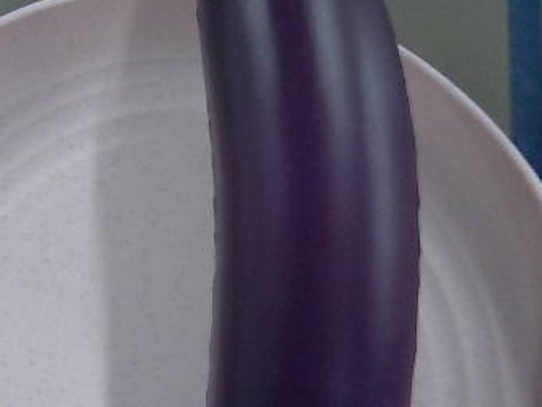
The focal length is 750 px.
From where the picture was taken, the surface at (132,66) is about 21.7cm away.
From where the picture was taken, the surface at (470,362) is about 20.7cm away.
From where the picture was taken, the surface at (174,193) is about 22.0cm away.
